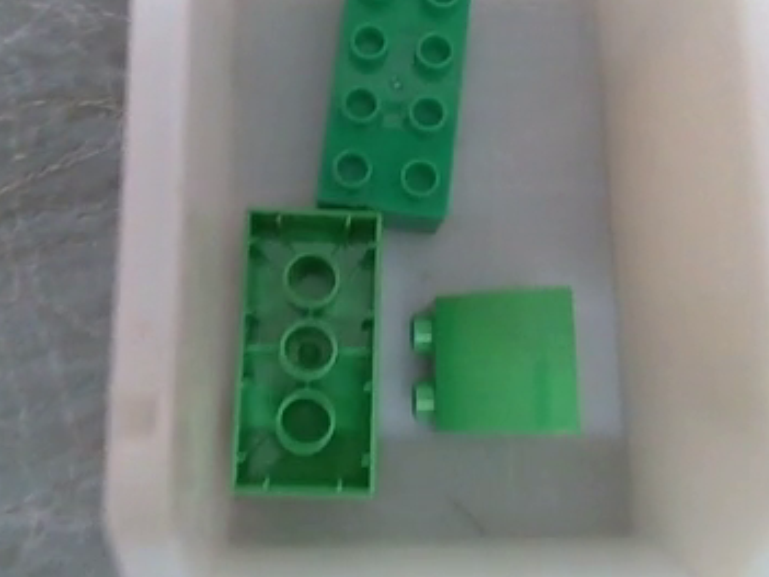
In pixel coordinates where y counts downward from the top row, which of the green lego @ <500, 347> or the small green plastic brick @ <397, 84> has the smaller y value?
the small green plastic brick
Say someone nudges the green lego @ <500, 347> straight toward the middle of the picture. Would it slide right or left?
left
